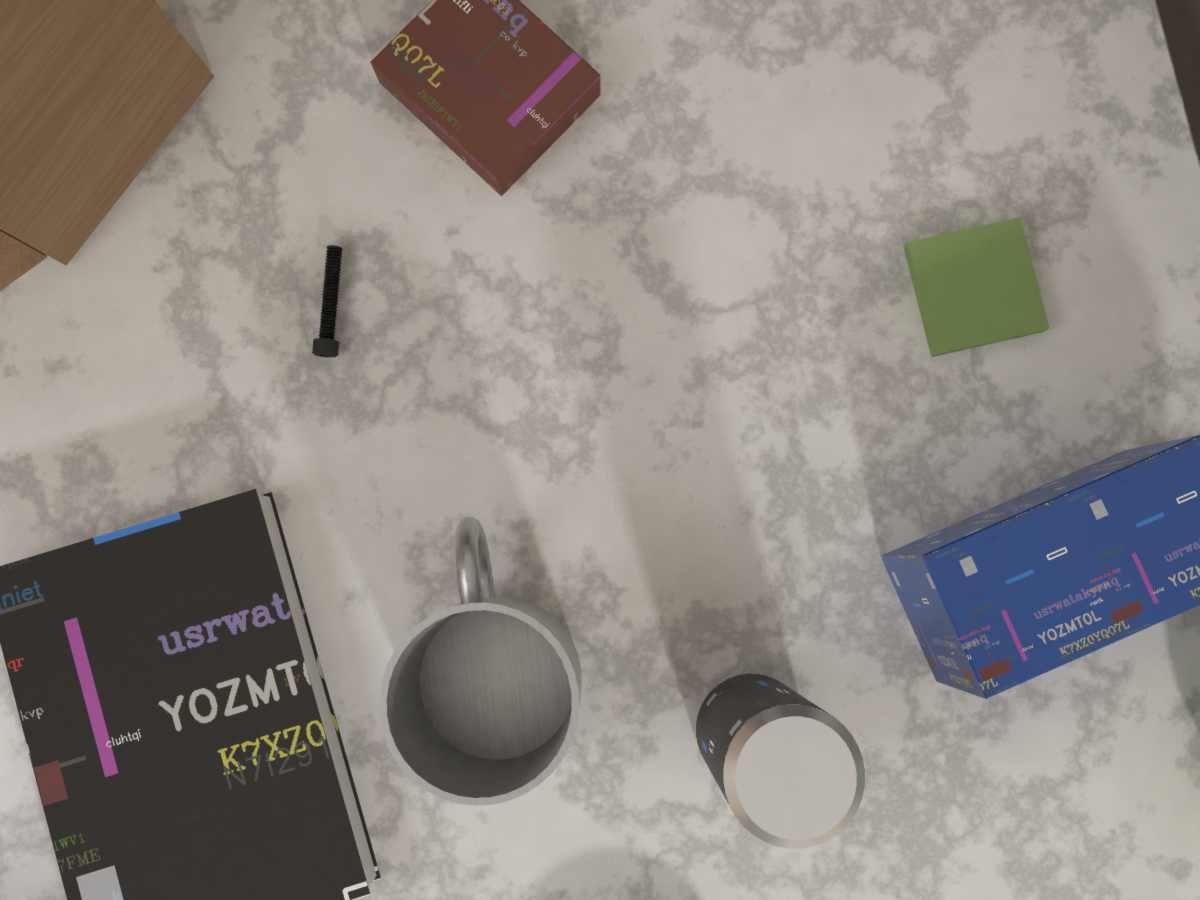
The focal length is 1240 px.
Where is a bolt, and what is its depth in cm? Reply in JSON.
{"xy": [329, 305], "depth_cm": 59.9}
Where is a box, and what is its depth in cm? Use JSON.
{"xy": [1056, 569], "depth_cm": 52.1}
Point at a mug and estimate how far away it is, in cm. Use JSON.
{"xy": [481, 690], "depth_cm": 58.8}
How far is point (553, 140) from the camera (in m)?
0.611
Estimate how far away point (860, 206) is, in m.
0.614
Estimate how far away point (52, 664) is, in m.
0.563
